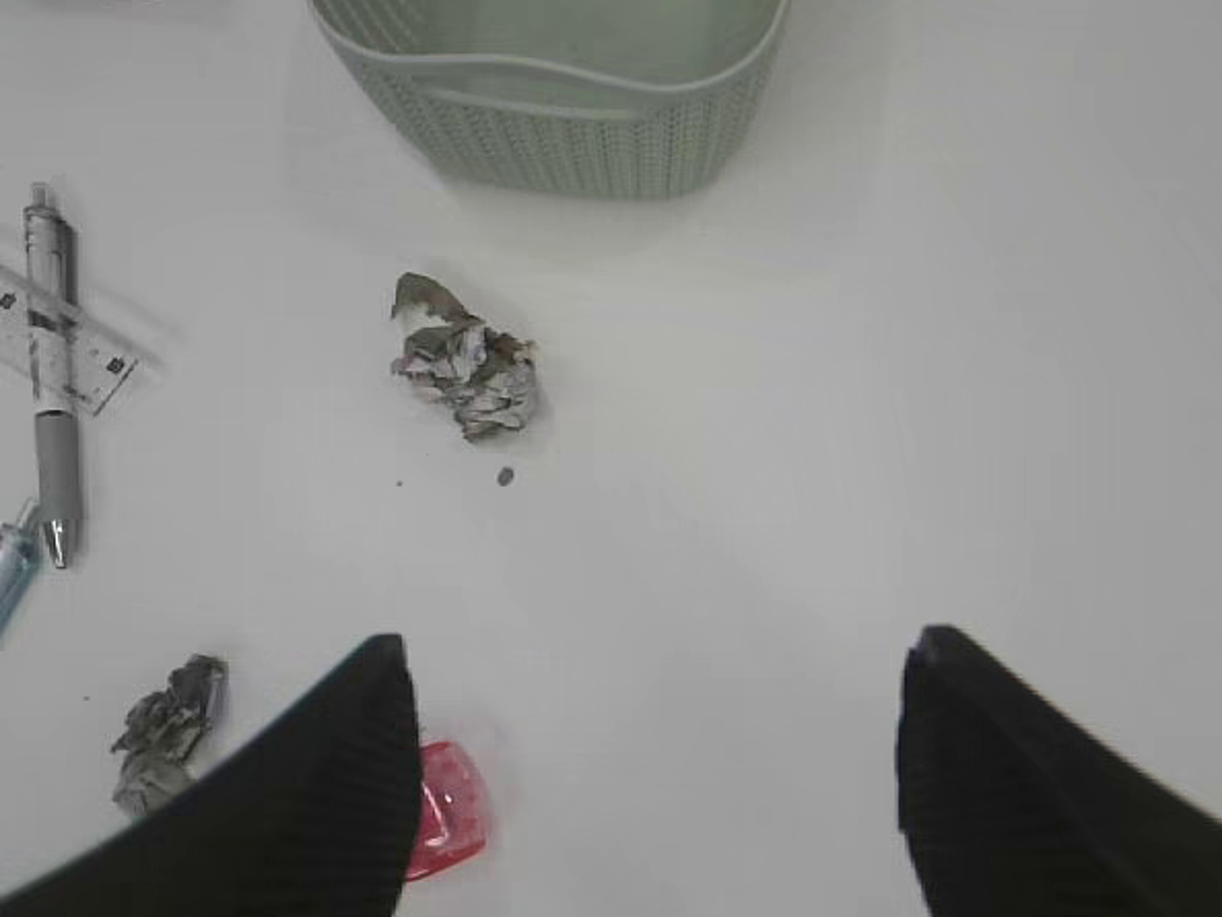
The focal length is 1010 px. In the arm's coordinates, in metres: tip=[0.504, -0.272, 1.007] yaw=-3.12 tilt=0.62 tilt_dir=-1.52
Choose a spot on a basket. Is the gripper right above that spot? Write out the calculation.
Basket: pixel (565, 93)
Where the gripper would land: (658, 649)
Gap right in the image ≈ -0.025 m
Gap up in the image ≈ 0.163 m
Image right, in the arm's axes = (cos(yaw), sin(yaw)) = (cos(-3.12), sin(-3.12)) = (-1.000, -0.022)
Image up, in the arm's axes = (-sin(yaw), cos(yaw)) = (0.022, -1.000)
Move = gap right × image right + gap up × image up = -0.025 × (-1.000, -0.022) + 0.163 × (0.022, -1.000) = (0.029, -0.162) m
Goal = tip + move = (0.504, -0.272) + (0.029, -0.162) = (0.533, -0.434) m
Distance to move = √(0.029² + (-0.162)²) = 0.165 m
Lined up (within 0.02 m)? 0.165 ≥ 0.02, so no
